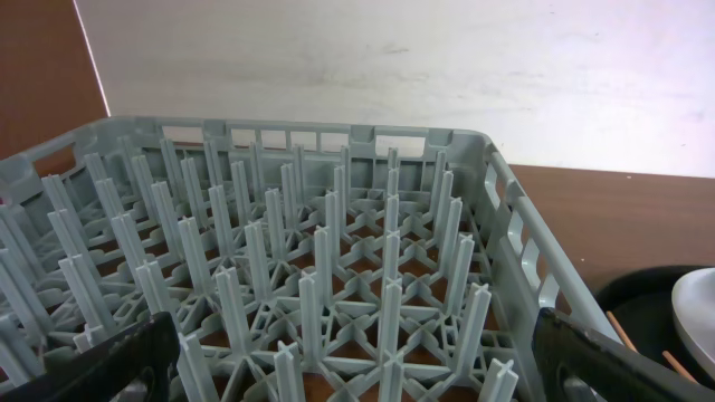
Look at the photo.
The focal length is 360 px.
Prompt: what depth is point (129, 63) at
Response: about 23.9 inches

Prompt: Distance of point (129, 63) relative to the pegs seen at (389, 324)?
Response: about 25.0 inches

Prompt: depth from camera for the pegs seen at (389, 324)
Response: about 9.3 inches

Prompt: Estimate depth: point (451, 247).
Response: about 12.8 inches

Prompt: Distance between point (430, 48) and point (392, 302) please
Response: about 16.9 inches

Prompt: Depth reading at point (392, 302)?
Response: about 8.9 inches

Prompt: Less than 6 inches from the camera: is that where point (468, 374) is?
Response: no

